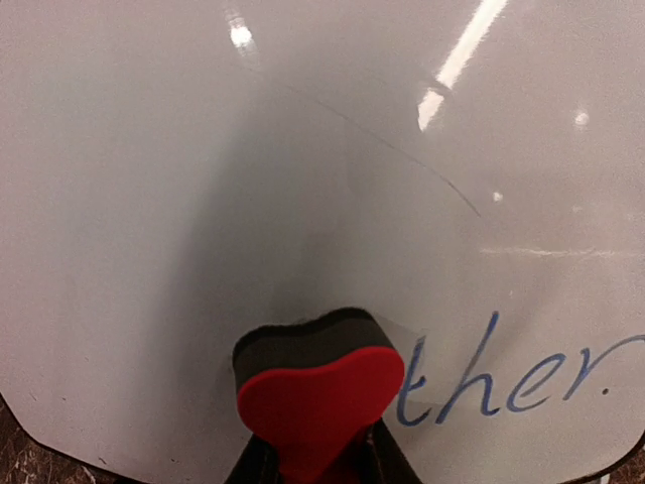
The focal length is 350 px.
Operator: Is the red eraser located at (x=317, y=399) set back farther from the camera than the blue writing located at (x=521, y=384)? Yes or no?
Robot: No.
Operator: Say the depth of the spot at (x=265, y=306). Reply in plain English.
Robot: 9.1 centimetres, roughly.
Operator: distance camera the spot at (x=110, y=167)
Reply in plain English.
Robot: About 8.2 centimetres.
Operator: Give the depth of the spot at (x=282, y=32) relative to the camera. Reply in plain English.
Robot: It's about 6.8 centimetres away.
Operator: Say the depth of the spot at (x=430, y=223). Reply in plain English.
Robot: Approximately 7.9 centimetres.
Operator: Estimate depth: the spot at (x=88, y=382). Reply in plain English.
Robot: Estimated at 11.0 centimetres.
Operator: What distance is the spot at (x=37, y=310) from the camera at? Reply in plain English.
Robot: Roughly 9.9 centimetres from the viewpoint.
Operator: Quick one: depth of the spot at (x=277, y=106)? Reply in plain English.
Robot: It's roughly 7.4 centimetres from the lens.
